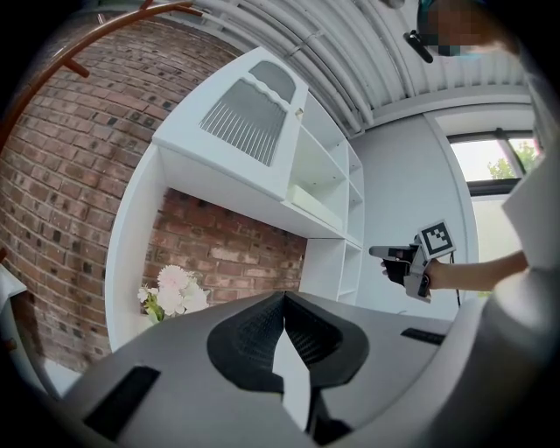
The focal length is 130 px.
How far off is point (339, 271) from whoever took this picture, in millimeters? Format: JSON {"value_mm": 546}
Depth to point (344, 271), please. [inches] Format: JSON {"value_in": 30.3}
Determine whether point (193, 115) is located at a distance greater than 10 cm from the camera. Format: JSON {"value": true}
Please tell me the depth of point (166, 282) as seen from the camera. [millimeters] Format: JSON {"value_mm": 195}
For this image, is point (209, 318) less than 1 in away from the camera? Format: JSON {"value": false}
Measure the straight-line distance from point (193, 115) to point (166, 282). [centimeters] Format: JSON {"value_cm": 32.5}
